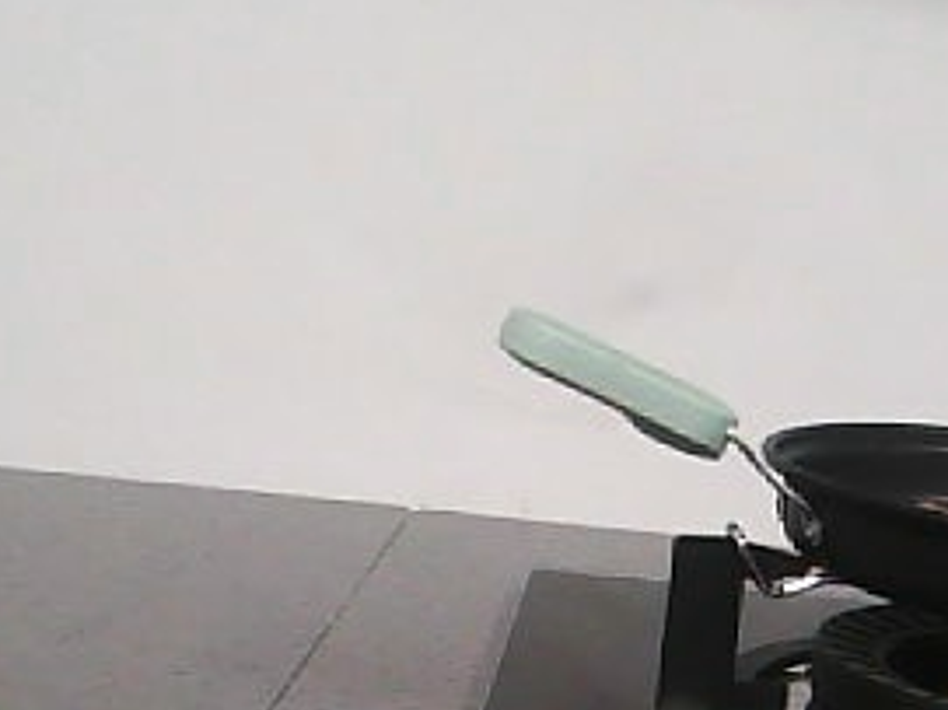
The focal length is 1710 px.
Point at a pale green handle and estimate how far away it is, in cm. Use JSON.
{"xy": [687, 417], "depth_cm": 42.1}
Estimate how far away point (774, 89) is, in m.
0.70
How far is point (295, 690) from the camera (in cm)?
51.7
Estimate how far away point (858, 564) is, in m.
0.42
